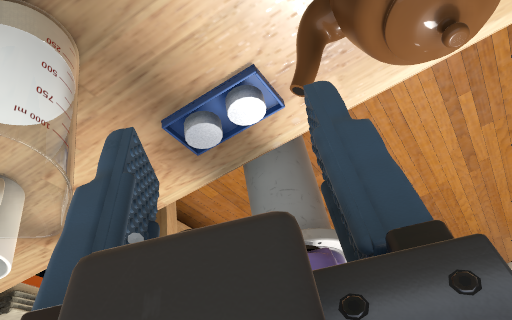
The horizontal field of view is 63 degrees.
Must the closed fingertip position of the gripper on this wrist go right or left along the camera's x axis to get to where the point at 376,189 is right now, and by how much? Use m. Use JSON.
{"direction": "right", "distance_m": 0.039}

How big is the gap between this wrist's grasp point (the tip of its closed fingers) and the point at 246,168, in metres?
0.546

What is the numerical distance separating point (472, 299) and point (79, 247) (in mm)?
87

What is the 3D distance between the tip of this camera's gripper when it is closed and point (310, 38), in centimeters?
18.7

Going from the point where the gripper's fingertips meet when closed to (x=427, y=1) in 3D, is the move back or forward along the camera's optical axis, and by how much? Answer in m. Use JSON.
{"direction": "forward", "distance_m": 0.097}

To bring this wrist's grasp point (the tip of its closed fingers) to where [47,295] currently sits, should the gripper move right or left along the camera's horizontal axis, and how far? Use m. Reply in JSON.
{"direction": "left", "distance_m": 0.036}

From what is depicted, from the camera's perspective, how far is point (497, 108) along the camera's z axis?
6.427ft

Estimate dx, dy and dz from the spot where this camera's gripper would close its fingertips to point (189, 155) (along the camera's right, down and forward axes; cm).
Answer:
(-6.7, 0.3, 33.3)

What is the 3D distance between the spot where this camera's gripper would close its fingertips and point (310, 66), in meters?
0.169

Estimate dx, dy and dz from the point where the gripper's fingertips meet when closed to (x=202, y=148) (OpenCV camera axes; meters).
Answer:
(-0.047, -0.004, 0.296)

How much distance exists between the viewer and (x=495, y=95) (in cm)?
188.6

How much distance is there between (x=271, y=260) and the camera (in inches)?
1.96

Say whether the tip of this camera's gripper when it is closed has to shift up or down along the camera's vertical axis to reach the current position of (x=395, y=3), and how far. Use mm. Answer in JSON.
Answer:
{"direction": "up", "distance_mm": 88}

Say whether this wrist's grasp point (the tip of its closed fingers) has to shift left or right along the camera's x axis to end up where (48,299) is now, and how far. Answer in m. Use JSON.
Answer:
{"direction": "left", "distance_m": 0.035}

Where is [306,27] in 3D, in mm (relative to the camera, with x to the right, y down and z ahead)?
(38, -101, 321)

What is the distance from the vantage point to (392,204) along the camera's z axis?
0.094 m

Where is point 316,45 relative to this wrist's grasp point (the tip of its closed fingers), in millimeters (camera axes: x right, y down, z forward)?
(56, -77, 158)

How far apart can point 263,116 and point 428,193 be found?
2271 millimetres

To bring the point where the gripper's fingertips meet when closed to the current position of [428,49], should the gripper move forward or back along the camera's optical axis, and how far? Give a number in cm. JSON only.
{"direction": "forward", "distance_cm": 12.5}

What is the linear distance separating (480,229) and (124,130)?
129.12 inches
